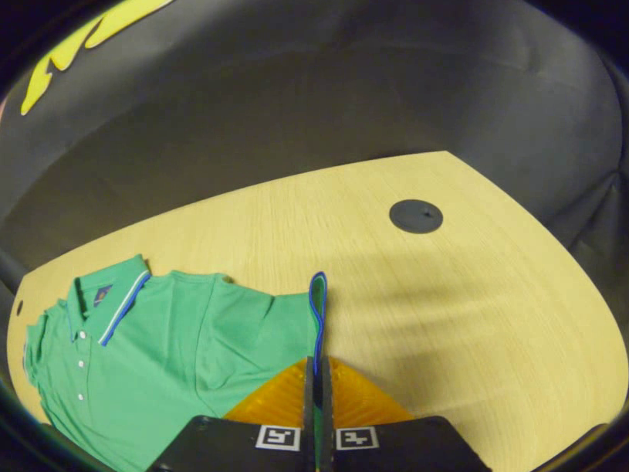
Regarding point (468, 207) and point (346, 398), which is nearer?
point (346, 398)

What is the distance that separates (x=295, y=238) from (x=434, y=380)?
6.79 inches

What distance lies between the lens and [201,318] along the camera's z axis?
0.169 m

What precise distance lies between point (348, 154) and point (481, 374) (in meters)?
0.296

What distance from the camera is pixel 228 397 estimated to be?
11.6 cm

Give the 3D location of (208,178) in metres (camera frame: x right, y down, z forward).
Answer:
(-0.135, -0.085, 0.287)

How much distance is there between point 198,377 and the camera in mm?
132

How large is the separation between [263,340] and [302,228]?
12.1 cm

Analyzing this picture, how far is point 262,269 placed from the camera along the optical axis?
20.2cm

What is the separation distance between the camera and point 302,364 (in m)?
0.121

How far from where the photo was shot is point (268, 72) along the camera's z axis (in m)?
0.191

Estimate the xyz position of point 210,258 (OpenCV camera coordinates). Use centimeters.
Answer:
(-10.0, 2.3, 22.1)

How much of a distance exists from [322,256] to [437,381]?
0.454ft

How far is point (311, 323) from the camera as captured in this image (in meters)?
0.156

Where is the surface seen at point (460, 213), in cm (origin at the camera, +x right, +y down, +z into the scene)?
(14.2, -2.7, 21.0)

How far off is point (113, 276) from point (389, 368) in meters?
0.310

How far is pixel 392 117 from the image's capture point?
25.6 cm

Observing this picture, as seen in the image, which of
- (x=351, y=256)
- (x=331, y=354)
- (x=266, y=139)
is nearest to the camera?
(x=331, y=354)

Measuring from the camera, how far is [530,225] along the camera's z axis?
0.180m

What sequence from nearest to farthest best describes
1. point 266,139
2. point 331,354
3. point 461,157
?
point 331,354
point 266,139
point 461,157

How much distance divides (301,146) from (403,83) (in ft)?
0.493

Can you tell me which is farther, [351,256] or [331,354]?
[351,256]

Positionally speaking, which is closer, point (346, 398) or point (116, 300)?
point (346, 398)
